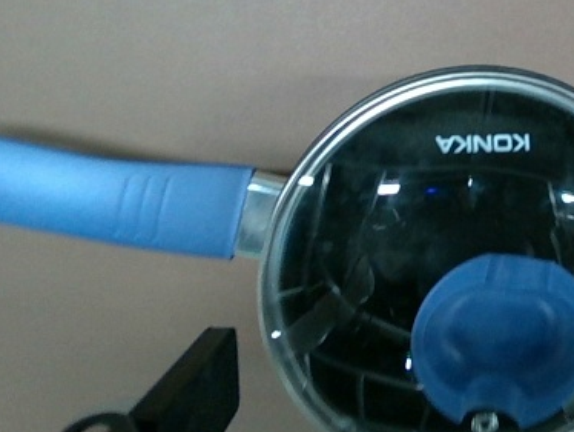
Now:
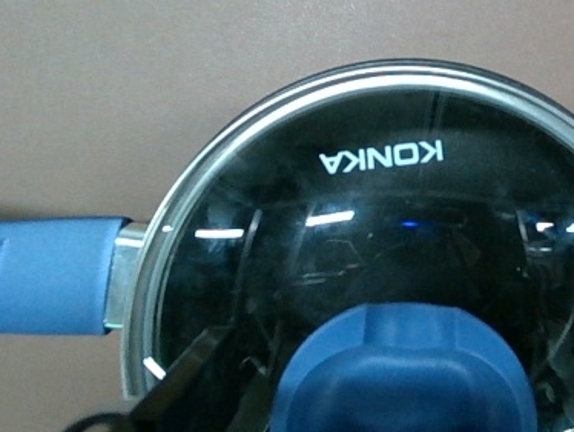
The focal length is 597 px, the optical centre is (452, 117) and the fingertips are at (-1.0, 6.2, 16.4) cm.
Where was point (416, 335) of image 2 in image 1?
[522, 279]
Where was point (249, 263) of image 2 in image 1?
[369, 213]
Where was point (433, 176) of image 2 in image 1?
[520, 161]
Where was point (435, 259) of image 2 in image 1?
[515, 221]
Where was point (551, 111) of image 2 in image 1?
out of view
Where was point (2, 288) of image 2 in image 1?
[166, 215]
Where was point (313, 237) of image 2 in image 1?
[425, 198]
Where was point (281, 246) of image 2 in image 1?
[397, 203]
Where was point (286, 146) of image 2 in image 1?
[407, 126]
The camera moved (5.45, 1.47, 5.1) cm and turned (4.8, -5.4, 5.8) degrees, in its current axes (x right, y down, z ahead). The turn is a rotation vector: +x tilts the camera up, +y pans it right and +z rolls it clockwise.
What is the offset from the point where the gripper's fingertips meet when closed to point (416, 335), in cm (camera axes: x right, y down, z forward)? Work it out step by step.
Match in image 1: (522, 279)
Lens distortion: small
With the camera's turn undone = (522, 279) rotated by (-4.8, 5.4, -5.8) degrees = (602, 326)
Parallax in x = 602 - 416 = 186 px
Pixels from centre = 602 - 452 = 150 px
Depth = (focal length · move right - pixels from centre · move ahead) / parallax = (597 · 5.45 - 150 · 5.1) / 186 = (3253.65 - 765) / 186 = 2488.65 / 186 = 13.4 cm
Right of the camera = (x - centre x) · depth / focal length = (416 - 452) · 13.4 / 597 = -0.8 cm
Down from the camera = (y - centre y) · depth / focal length = (335 - 117) · 13.4 / 597 = 4.9 cm
From the fingertips = (right, down, depth) - fingertips = (-0.8, 4.9, 13.4) - (-1.0, 6.2, 16.4) = (0.2, -1.3, -3.0) cm
Is that point where the fingertips would close? maybe
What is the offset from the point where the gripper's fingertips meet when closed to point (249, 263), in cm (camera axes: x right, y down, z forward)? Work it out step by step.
Match in image 1: (369, 213)
Lens distortion: small
With the camera's turn undone = (369, 213) rotated by (-4.8, 5.4, -5.8) degrees = (437, 269)
Parallax in x = 437 - 249 = 188 px
Pixels from centre = 437 - 452 = -15 px
Depth = (focal length · move right - pixels from centre · move ahead) / parallax = (597 · 5.45 - (-15) · 5.1) / 188 = (3253.65 - (-76.5)) / 188 = 3330.15 / 188 = 17.7 cm
Right of the camera = (x - centre x) · depth / focal length = (249 - 452) · 17.7 / 597 = -6.0 cm
Down from the camera = (y - centre y) · depth / focal length = (263 - 117) · 17.7 / 597 = 4.3 cm
From the fingertips = (right, down, depth) - fingertips = (-6.0, 4.3, 17.7) - (-1.0, 6.2, 16.4) = (-5.0, -1.9, 1.3) cm
Is that point where the fingertips would close? no
